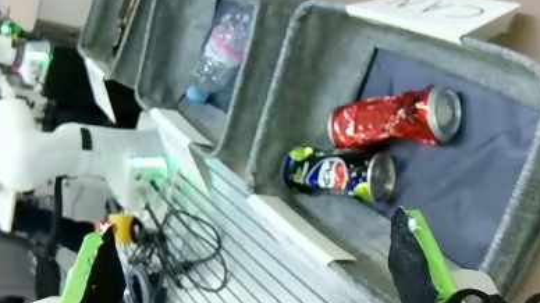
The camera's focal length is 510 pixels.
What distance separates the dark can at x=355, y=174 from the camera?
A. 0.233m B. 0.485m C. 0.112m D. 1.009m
B.

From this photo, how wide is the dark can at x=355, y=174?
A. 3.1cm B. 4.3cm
B.

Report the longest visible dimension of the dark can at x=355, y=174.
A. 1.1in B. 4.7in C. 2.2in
B.

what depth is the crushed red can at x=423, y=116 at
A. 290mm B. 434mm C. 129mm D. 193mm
B.

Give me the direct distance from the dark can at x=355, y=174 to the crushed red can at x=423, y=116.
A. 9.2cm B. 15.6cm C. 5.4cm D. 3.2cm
A.

